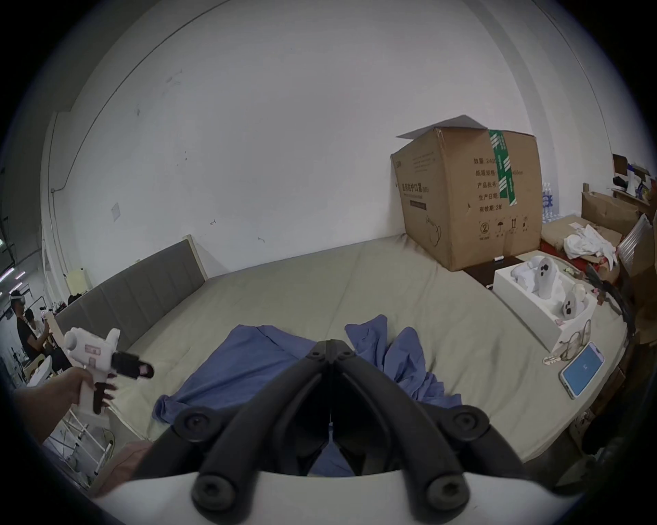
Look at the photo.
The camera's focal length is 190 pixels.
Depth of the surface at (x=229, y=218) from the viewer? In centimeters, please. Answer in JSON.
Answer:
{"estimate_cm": 120.0}
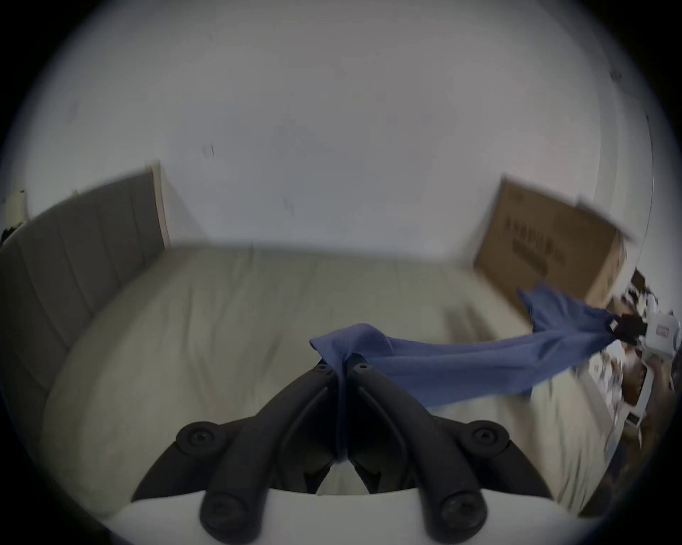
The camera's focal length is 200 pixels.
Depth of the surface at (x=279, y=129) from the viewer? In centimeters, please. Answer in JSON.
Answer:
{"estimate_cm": 55.9}
